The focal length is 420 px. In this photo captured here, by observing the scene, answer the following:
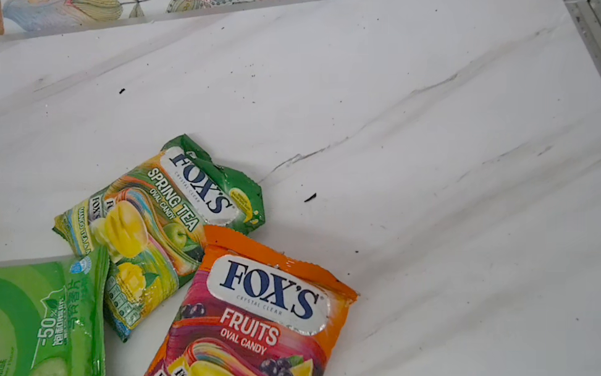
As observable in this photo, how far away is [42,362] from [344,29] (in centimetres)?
42.8

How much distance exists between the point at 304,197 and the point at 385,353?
14.2cm

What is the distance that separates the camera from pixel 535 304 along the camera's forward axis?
12.76 inches

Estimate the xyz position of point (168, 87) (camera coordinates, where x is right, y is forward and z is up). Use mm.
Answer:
(-150, 460, 103)

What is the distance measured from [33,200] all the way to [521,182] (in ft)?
1.50

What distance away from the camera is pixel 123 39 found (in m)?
0.51

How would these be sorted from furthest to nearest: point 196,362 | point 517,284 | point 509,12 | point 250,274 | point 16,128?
1. point 509,12
2. point 16,128
3. point 517,284
4. point 250,274
5. point 196,362

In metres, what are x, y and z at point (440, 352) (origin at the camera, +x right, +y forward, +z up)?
(0.100, 0.306, -0.113)

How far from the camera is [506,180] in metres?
0.38

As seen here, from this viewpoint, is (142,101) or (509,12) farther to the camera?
(509,12)

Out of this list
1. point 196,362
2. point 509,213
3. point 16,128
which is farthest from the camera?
point 16,128

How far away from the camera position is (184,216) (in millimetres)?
341

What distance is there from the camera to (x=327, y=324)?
0.913 ft

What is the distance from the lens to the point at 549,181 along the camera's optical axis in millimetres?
379

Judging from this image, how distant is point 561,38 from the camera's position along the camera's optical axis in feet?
1.53

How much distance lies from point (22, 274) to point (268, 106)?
274 mm

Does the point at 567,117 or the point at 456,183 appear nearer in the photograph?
the point at 456,183

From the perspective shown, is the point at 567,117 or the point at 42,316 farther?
the point at 567,117

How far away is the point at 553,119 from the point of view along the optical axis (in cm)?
41.3

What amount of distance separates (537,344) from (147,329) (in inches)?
11.61

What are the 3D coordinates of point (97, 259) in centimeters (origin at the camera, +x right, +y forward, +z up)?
(-16.4, 31.2, -5.3)

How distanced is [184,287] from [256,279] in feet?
0.28

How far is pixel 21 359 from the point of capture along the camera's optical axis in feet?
0.94
